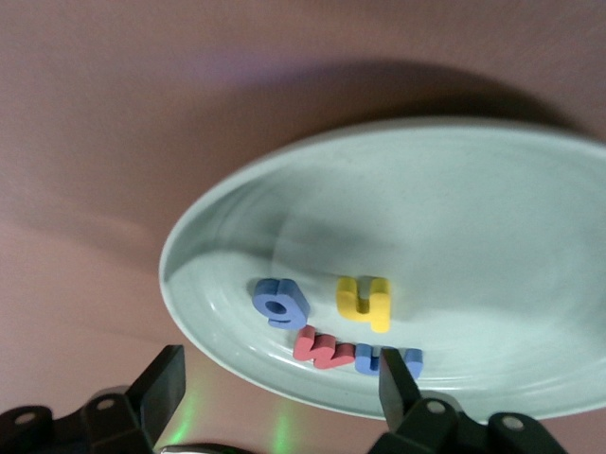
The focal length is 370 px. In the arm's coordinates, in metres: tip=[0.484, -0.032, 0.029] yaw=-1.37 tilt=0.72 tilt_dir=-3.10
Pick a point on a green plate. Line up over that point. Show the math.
Green plate: pixel (492, 218)
Spot straight below the gripper: (291, 320)
Offset right in the picture ≈ 0.072 m
Offset up in the picture ≈ 0.074 m
Picture right, in the arm's axes = (cos(yaw), sin(yaw)) = (cos(-1.37), sin(-1.37)) = (0.199, -0.980)
Picture up, in the arm's axes = (-sin(yaw), cos(yaw)) = (0.980, 0.199)
Move = offset right × picture right + offset up × picture up = 0.072 × (0.199, -0.980) + 0.074 × (0.980, 0.199) = (0.087, -0.056) m
New position = tip + move = (0.484, -0.032) + (0.087, -0.056) = (0.571, -0.088) m
Distance to move = √(0.087² + (-0.056)²) = 0.103 m
Already lined up (within 0.02 m)? 0.103 ≥ 0.02, so no
